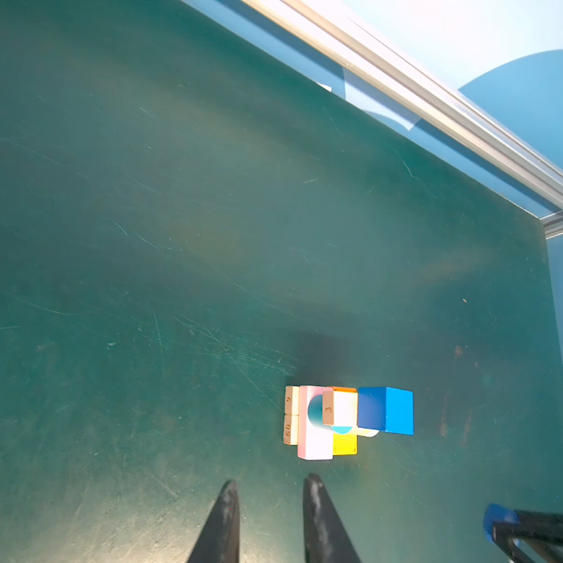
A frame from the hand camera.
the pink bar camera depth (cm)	28.0
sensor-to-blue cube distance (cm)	23.1
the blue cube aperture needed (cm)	4.1
